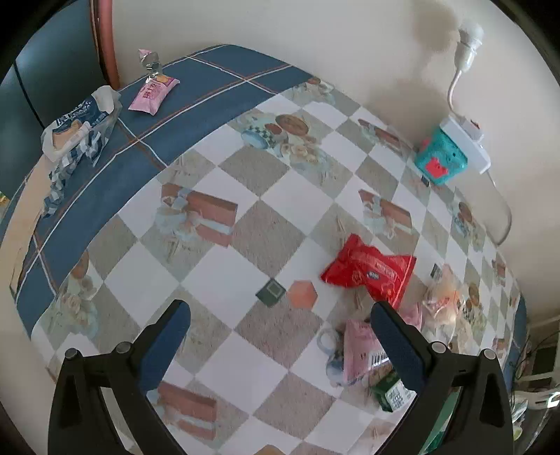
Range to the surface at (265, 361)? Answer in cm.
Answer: 17.9 centimeters.
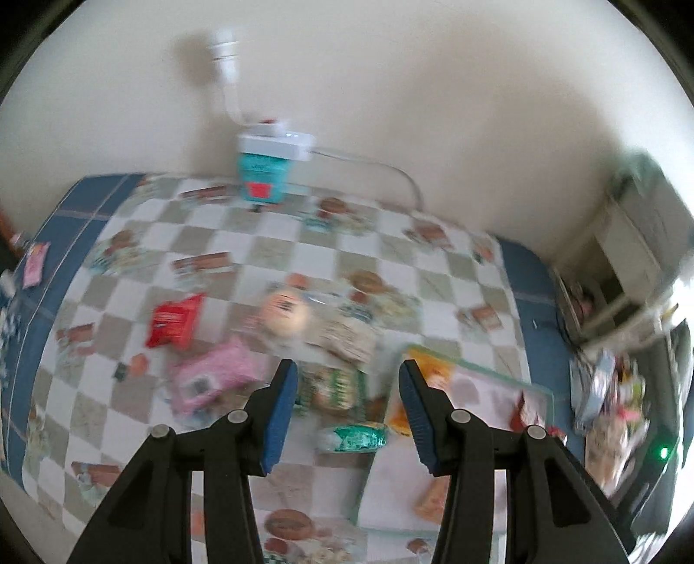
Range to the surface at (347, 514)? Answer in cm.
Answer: 22.3 centimeters.
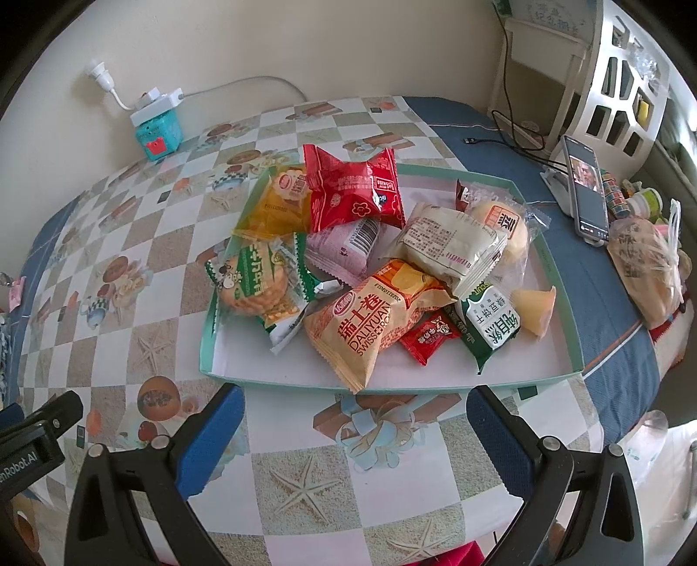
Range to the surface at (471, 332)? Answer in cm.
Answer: 18.1 centimeters.
